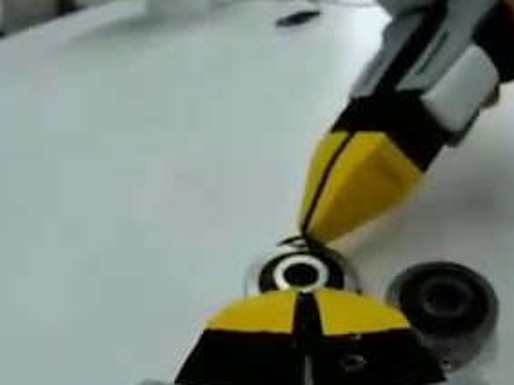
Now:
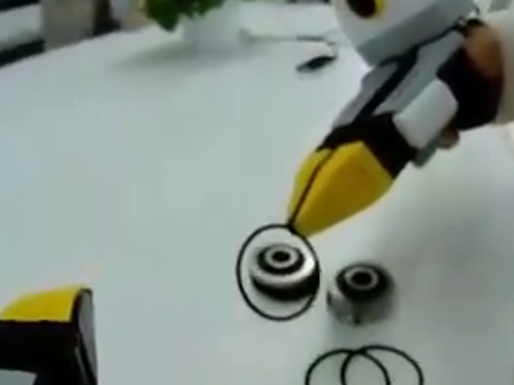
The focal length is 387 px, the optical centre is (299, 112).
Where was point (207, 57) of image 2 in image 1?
[177, 22]
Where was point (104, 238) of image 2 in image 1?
[33, 254]
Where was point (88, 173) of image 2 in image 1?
[23, 162]
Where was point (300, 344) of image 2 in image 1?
out of view
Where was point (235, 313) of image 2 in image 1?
hidden
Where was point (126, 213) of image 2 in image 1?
[64, 213]
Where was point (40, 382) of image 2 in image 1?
on the gripper
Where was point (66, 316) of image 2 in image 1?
on the gripper
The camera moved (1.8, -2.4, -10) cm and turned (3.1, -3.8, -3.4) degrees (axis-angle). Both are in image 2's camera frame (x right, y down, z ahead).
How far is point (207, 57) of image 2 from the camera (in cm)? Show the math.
Match in image 1: (177, 22)
Lens distortion: too large to triangulate
Depth by eye ≈ 84.1 cm
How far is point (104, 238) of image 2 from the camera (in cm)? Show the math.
Match in image 1: (33, 254)
Lens distortion: too large to triangulate
Depth by eye ≈ 26.6 cm
